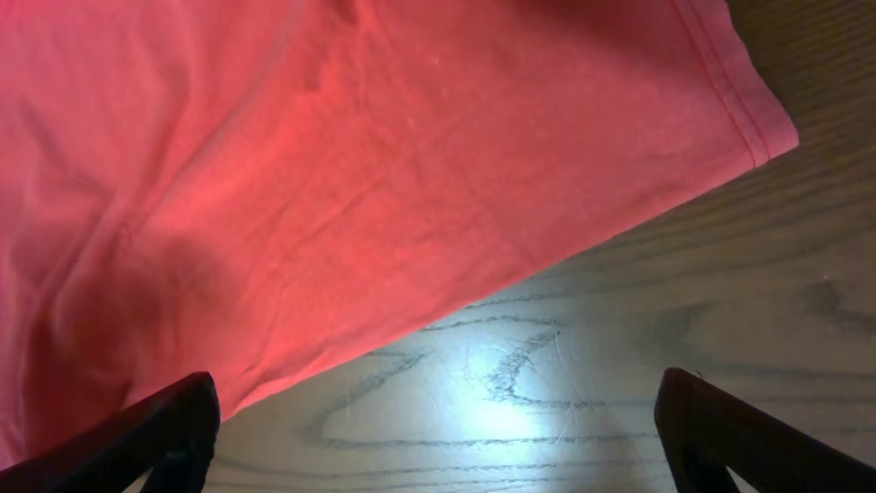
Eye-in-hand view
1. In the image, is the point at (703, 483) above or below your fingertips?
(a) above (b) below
(b)
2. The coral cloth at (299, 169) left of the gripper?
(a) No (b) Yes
(b)
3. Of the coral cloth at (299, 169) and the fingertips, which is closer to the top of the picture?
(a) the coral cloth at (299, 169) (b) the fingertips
(a)
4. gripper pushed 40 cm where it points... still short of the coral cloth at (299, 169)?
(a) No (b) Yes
(a)
